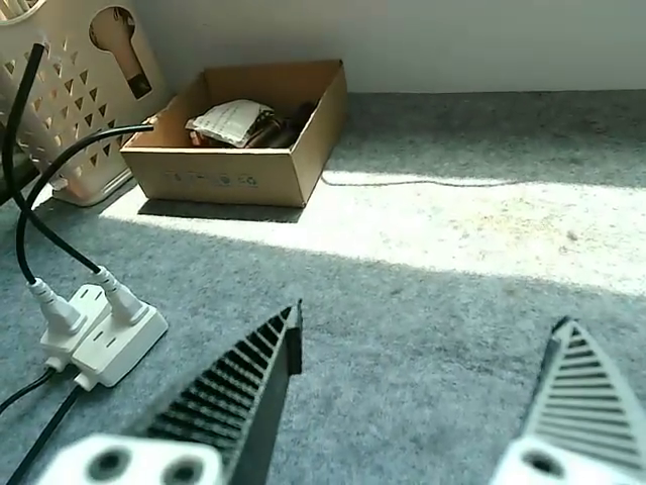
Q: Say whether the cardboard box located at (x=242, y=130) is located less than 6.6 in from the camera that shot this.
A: no
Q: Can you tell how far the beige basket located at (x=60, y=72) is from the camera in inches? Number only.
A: 13.6
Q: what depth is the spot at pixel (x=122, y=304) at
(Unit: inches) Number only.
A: 10.2
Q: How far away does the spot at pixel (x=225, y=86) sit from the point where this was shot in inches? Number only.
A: 17.7
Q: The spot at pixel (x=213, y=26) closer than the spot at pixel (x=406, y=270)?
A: no
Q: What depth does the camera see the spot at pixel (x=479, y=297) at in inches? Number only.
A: 10.1
